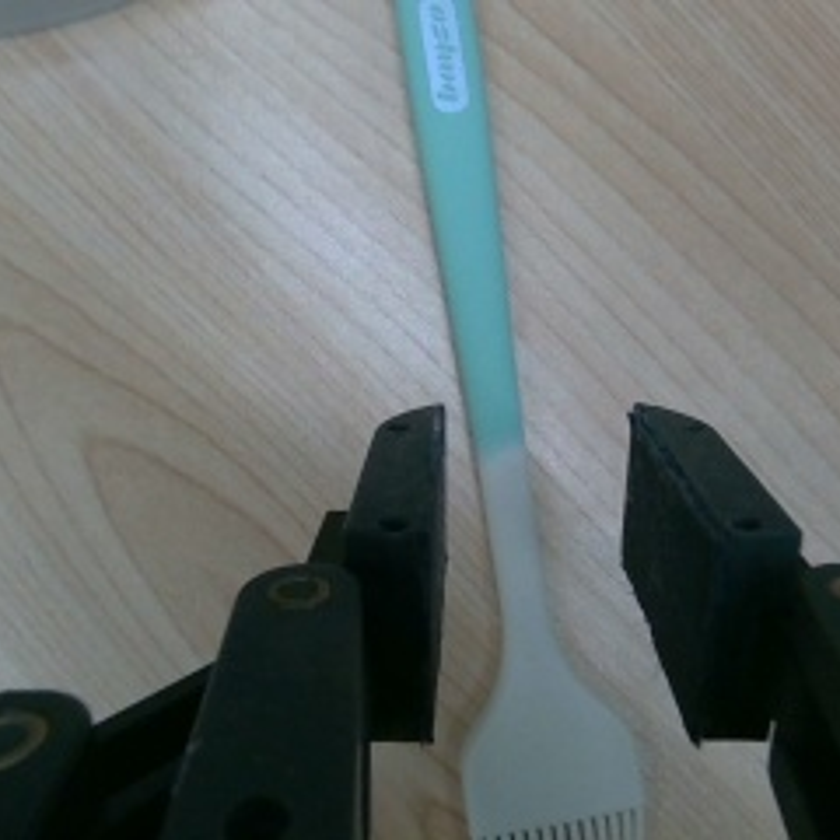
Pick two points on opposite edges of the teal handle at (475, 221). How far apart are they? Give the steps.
True size ≈ 1.4 cm
Opposite edges: (431, 227), (500, 218)
Size in the image = √((500 - 431)² + (227 - 218)²) = 70 px
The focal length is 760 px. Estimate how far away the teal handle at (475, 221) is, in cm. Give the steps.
Depth = focal length · true size / size in the image = 760 · 1.4 / 70 = 15.2 cm
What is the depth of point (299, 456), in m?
0.143
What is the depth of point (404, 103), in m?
0.153
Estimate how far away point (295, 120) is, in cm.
15.0
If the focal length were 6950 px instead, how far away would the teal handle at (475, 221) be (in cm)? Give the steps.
Depth = focal length · true size / size in the image = 6950 · 1.4 / 70 = 139.0 cm
